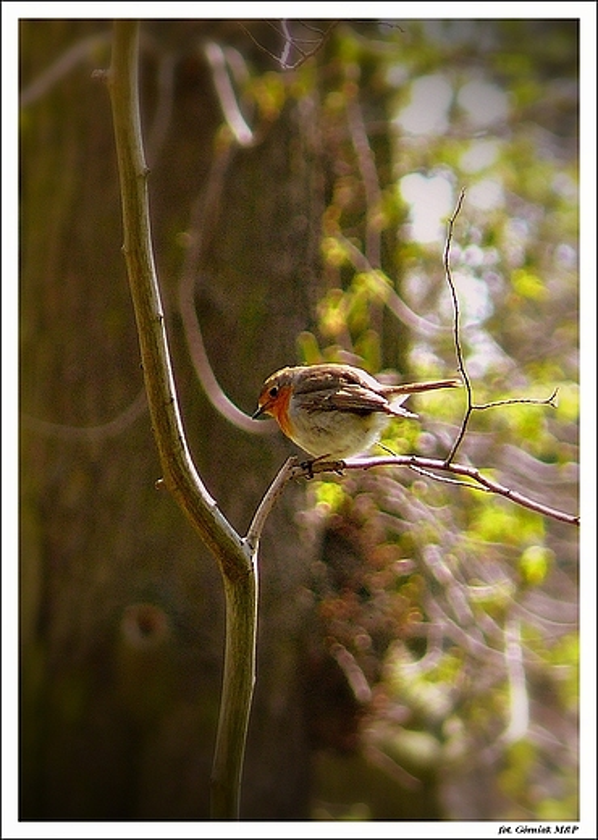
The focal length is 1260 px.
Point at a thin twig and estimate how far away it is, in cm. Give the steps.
Position in the image: (440, 469)
Edges: (298, 466), (579, 517)
Span in the image = √((579 − 298)² + (517 − 466)²) = 286 px
Real span ≈ 18.9 cm
Depth = focal length × real span / span in the image = 1260 × 18.9 / 286 = 83.3 cm
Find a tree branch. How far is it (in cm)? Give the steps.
Position in the image: (172, 427)
Edges: (113, 26), (236, 814)
Span in the image = √((236 − 113)² + (814 − 26)²) = 798 px
Real span ≈ 50.8 cm
Depth = focal length × real span / span in the image = 1260 × 50.8 / 798 = 80.2 cm
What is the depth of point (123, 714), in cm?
96.3
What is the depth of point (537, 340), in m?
1.009
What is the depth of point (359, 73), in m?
0.992
